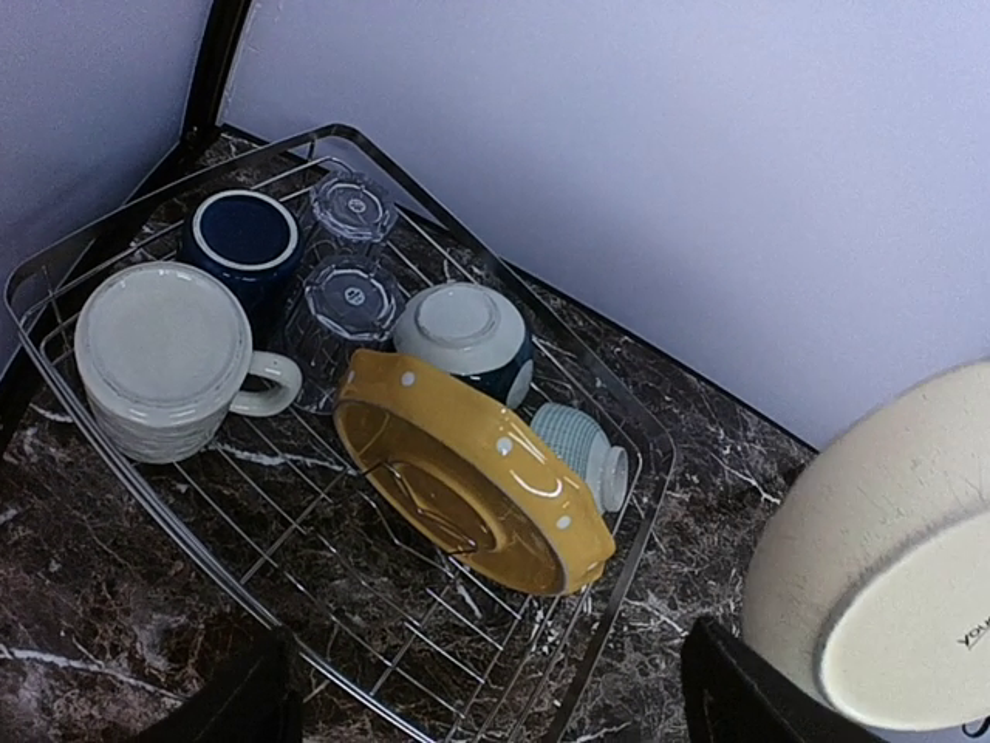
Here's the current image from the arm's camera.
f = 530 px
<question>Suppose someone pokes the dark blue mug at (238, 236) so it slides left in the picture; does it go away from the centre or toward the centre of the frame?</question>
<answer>away from the centre</answer>
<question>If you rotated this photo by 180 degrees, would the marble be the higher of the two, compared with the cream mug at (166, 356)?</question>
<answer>yes</answer>
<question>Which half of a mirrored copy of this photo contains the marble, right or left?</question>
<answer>right</answer>
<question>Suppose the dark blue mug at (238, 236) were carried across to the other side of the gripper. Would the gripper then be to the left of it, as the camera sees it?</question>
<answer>yes</answer>
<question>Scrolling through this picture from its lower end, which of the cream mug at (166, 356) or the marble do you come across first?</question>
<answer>the marble</answer>
